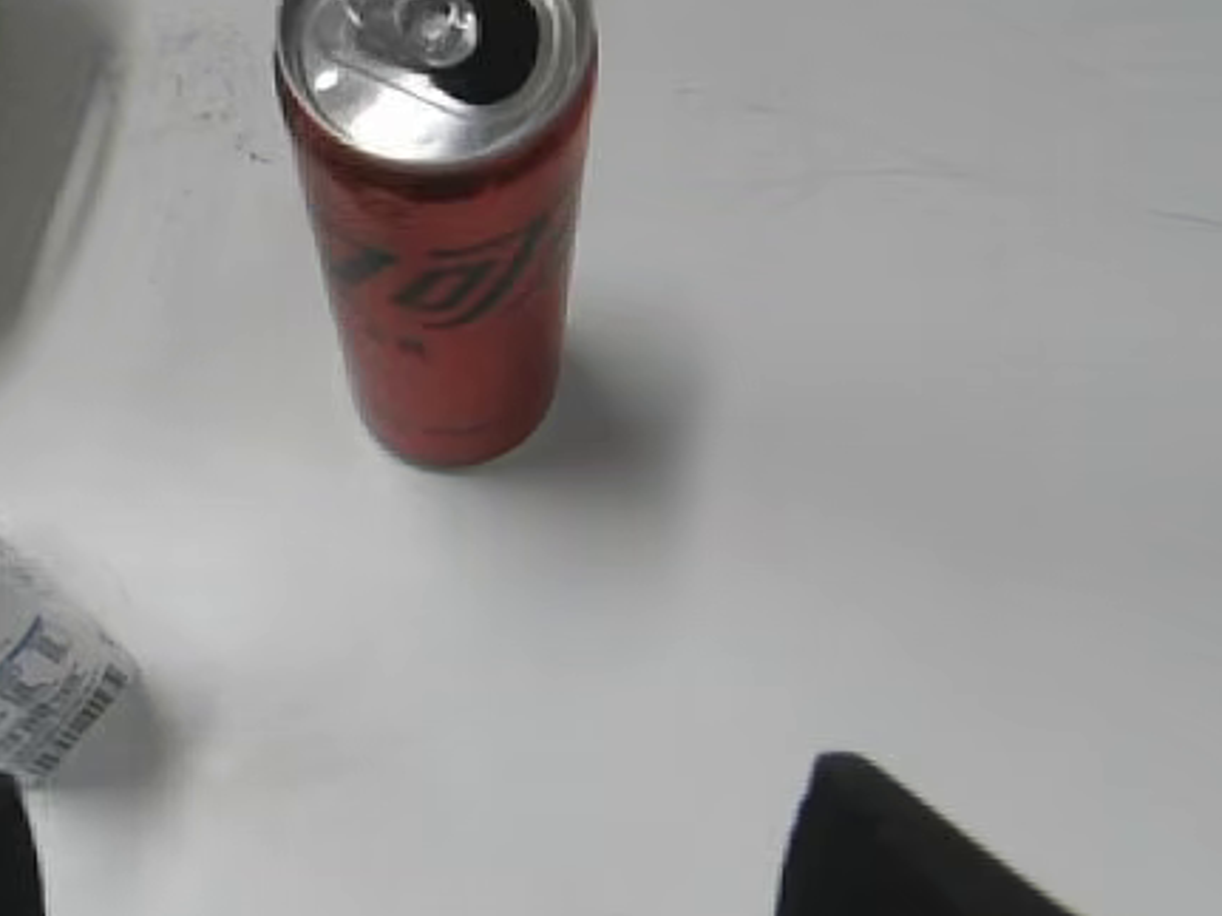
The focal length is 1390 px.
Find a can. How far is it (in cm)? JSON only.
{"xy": [438, 80], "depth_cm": 23.2}
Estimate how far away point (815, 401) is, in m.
0.363
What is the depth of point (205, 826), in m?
0.340
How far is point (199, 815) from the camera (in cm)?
34.0
